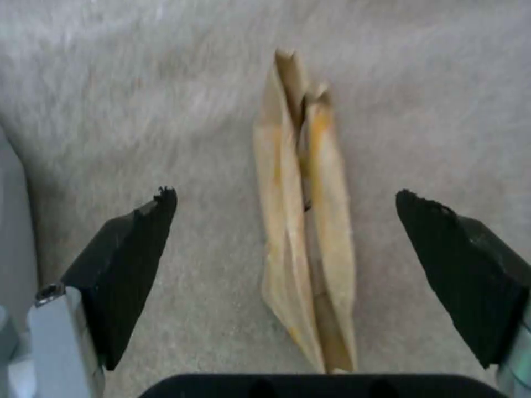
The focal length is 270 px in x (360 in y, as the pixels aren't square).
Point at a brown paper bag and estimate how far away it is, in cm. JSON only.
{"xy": [308, 294], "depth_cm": 20.6}
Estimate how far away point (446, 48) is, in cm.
26.4
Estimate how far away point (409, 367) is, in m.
0.23
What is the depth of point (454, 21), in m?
0.27
